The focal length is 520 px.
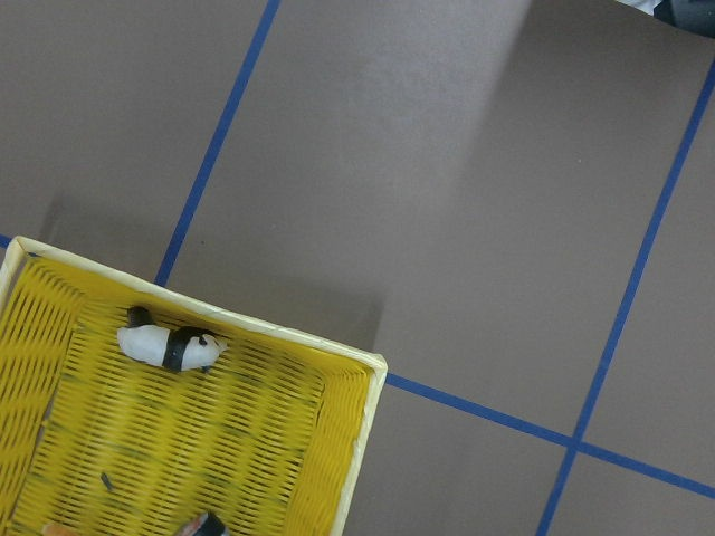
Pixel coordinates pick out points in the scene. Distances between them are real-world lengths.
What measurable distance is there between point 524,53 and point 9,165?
1.519ft

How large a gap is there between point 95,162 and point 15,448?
23.9cm

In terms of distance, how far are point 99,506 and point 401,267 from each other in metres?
0.325

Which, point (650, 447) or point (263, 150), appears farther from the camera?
point (650, 447)

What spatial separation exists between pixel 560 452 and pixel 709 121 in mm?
345

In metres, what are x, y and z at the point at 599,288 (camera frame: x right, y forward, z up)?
(0.224, 0.478, -0.021)

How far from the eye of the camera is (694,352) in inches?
19.13

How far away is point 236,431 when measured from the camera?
441 mm

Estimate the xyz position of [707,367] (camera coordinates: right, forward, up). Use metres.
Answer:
(0.332, 0.487, -0.097)

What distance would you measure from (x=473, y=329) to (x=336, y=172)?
0.615 ft

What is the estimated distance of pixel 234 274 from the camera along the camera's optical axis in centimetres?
44.8

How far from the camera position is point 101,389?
42.9 centimetres

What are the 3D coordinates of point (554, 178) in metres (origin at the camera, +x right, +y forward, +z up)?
(0.181, 0.475, 0.081)

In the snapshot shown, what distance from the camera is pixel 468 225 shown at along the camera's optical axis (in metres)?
0.468

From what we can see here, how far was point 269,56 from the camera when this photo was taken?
45.4 centimetres

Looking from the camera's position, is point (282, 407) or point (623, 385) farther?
point (623, 385)

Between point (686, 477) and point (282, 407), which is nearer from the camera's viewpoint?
point (282, 407)

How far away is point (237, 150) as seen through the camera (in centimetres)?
45.0

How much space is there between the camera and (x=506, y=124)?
1.548 feet

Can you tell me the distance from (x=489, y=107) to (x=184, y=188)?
0.282 metres

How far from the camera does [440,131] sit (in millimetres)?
466
